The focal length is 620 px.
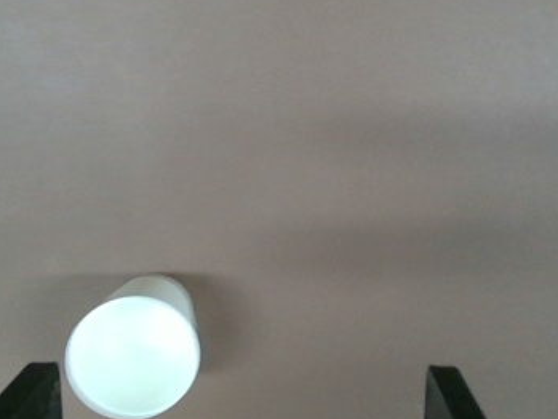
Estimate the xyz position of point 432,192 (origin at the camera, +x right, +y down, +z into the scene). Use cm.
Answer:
(11.3, -1.3, 45.8)

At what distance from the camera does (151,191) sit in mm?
443

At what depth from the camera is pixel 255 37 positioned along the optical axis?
0.428 metres

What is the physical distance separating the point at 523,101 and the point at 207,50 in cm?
23.4

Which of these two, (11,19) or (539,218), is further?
(539,218)

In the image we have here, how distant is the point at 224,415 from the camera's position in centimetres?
47.8

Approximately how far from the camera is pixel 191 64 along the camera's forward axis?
16.88 inches

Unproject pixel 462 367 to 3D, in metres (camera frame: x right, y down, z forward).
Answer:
(0.141, 0.121, 0.485)

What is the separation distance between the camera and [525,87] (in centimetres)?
44.9

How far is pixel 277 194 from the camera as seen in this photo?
1.477 feet

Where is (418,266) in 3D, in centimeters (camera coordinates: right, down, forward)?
(10.4, 4.2, 46.8)

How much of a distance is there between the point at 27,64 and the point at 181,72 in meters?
0.105

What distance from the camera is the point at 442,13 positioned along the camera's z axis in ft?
1.425

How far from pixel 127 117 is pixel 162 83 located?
0.034 m

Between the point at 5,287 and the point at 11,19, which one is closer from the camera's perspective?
the point at 11,19

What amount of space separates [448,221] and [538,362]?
0.135 metres

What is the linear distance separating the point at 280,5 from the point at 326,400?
0.968 feet

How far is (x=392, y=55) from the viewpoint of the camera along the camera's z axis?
1.435ft

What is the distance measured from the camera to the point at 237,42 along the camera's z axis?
428 millimetres

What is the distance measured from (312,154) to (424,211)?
94 mm
